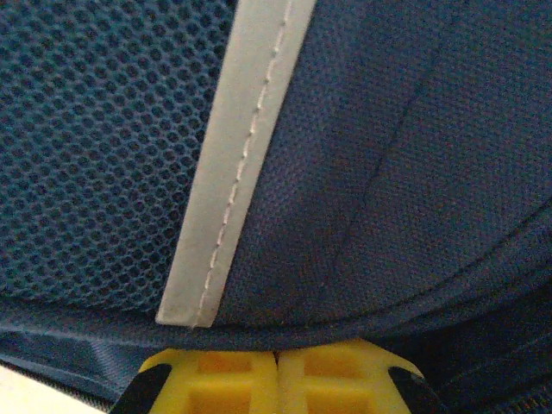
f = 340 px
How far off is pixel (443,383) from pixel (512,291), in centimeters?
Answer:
2.8 cm
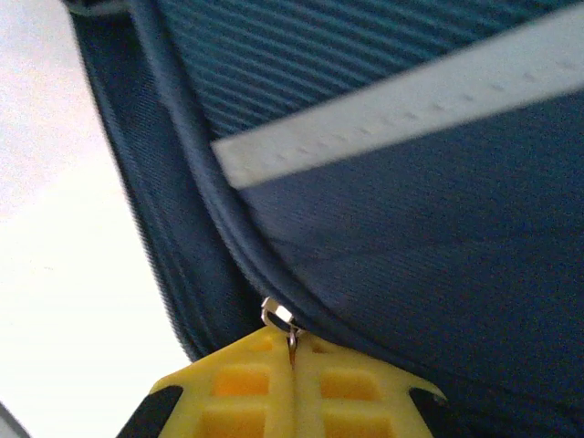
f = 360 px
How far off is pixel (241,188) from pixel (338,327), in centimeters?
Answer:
3.6 cm
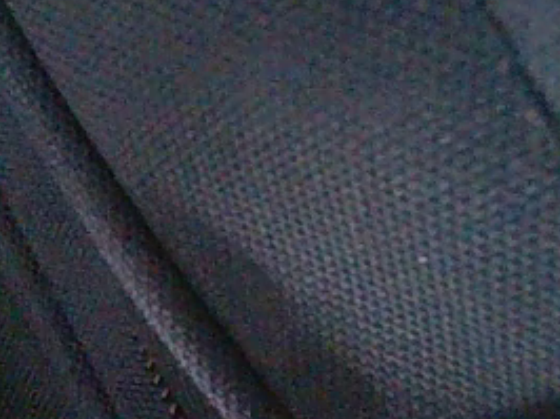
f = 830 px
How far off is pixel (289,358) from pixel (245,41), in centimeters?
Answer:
2.7 cm
